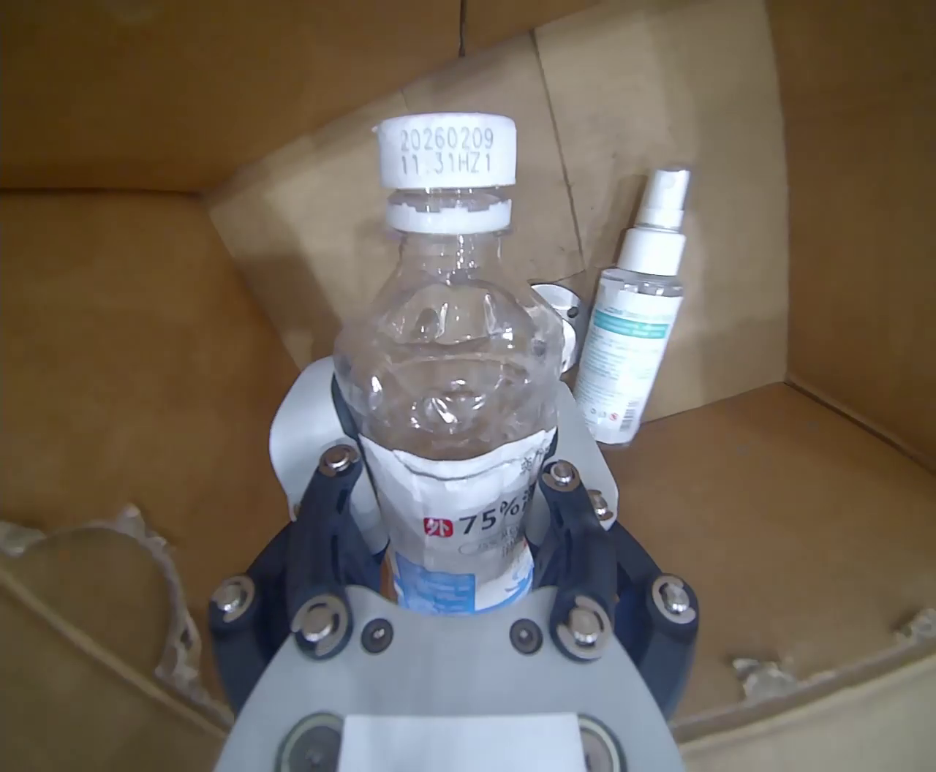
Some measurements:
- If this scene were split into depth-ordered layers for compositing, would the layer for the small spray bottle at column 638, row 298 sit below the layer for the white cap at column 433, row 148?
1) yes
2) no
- 1
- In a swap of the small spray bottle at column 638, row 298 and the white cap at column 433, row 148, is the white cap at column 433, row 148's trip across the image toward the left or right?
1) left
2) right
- 2
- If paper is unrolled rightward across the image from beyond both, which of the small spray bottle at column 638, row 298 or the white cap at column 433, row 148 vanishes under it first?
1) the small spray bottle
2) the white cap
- 2
